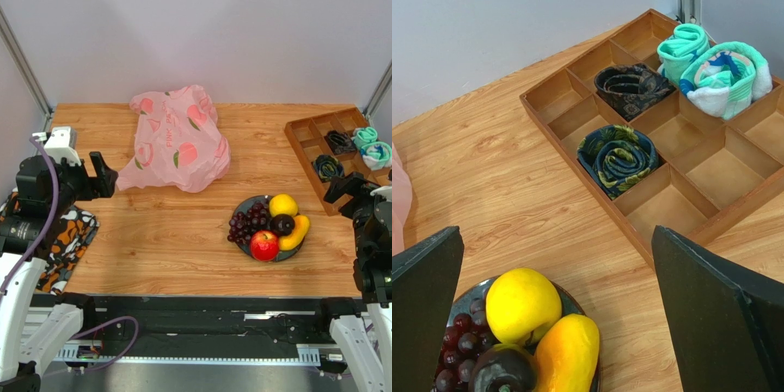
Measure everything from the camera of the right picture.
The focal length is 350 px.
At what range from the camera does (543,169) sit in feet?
1.72

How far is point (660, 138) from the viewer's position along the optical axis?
1.624 ft

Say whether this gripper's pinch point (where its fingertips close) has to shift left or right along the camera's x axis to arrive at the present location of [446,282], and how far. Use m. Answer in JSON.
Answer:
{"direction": "left", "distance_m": 0.038}

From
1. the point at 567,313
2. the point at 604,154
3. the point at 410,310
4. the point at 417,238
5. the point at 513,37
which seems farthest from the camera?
the point at 513,37

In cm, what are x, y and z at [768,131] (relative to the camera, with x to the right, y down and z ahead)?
(22.3, -8.1, 45.6)

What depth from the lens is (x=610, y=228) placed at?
0.45 m

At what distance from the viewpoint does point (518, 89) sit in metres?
0.63

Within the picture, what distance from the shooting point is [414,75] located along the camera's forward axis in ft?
2.00

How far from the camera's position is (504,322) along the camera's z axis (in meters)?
0.34

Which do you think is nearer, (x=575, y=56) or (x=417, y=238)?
(x=417, y=238)

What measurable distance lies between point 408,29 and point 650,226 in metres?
0.49

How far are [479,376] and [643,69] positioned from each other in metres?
0.41

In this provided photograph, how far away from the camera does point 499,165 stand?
551 millimetres

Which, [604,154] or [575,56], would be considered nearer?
[604,154]

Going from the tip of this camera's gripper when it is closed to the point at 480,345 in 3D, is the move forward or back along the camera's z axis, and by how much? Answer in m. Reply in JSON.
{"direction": "forward", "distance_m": 0.204}

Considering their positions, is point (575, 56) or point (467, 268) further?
point (575, 56)

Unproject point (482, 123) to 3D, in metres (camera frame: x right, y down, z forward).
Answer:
(-0.188, -0.130, 0.612)

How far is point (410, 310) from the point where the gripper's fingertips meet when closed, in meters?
0.07

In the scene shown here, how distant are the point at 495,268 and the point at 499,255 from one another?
0.060 feet

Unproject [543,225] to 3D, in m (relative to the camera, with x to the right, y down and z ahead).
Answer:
(-0.061, 0.040, 0.474)

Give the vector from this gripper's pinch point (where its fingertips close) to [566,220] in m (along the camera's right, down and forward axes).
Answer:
(-0.016, 0.016, 0.321)

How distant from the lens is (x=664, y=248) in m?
0.13

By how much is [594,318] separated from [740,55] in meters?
0.35

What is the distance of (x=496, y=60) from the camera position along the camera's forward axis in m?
0.63

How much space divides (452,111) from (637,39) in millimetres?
361

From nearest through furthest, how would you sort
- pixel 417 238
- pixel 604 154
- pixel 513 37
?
pixel 604 154, pixel 417 238, pixel 513 37

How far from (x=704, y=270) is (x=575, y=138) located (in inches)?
17.81
